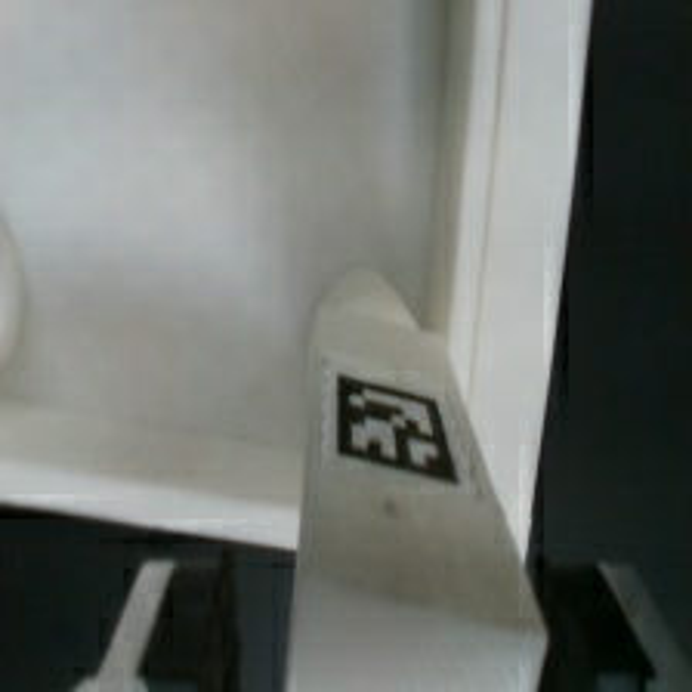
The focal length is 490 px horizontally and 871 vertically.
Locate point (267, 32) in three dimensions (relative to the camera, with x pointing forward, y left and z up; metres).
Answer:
(0.140, 0.024, 0.049)

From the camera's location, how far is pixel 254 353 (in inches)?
5.97

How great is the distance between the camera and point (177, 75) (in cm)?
13.9

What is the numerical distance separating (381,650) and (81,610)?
5.14 inches

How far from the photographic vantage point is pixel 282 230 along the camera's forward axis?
14.7 centimetres

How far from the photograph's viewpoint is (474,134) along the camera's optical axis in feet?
0.417

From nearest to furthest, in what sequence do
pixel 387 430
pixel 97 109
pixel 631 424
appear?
1. pixel 387 430
2. pixel 97 109
3. pixel 631 424

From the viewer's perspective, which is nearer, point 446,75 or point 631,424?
point 446,75

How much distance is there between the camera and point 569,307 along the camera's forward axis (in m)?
0.159

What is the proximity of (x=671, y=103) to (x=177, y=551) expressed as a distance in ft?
0.557

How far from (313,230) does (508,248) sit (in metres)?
0.057

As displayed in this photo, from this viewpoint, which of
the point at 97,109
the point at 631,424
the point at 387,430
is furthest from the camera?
the point at 631,424

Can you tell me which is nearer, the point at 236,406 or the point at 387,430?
the point at 387,430

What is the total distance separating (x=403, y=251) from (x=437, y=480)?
0.225 ft

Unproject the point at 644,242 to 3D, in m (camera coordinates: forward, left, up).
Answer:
(0.158, -0.095, 0.018)

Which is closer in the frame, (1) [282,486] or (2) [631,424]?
(1) [282,486]

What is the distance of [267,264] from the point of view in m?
0.148

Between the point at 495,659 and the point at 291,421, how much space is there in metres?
0.094

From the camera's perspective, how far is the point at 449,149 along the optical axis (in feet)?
0.477

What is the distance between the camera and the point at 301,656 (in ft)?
0.233

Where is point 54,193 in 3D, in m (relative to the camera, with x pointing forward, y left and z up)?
(0.140, 0.085, 0.024)

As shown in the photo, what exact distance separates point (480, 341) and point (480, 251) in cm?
1.4

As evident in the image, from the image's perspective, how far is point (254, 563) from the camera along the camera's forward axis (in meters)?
0.162
